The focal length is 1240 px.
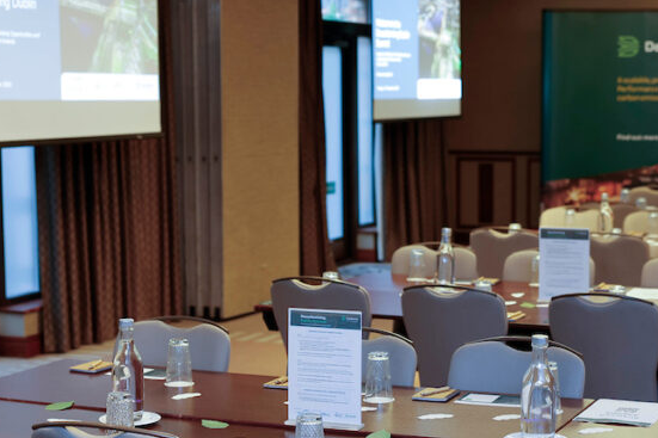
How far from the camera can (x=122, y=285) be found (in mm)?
8856

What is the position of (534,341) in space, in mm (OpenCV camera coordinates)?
(524, 314, 3151)

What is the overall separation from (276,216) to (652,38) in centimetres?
475

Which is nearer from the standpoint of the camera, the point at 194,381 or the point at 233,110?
the point at 194,381

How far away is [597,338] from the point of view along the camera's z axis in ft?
15.9

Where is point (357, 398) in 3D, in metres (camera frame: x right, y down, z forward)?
(0.08, 0.48, 3.32)

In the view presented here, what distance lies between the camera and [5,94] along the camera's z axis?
700 centimetres

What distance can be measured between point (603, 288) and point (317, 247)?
17.4 feet

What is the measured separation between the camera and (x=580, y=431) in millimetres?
3315

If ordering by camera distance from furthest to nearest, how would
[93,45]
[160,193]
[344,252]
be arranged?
[344,252]
[160,193]
[93,45]

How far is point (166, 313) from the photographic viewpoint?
921 cm

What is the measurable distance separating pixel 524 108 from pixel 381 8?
3.56m

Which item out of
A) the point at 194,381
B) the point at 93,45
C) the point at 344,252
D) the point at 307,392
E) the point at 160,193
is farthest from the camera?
the point at 344,252

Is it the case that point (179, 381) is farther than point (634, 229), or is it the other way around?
point (634, 229)

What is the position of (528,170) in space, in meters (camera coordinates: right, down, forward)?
(2.24, -0.55, 13.88)

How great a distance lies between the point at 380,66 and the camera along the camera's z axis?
10951mm

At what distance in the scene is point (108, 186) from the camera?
8.61 metres

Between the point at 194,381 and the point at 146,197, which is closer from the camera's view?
the point at 194,381

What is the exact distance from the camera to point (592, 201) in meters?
12.7

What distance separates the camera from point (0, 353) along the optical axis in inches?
319

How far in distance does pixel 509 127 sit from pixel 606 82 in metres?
1.65

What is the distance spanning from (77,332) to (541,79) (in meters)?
6.84

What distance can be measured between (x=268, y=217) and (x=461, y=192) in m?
4.92
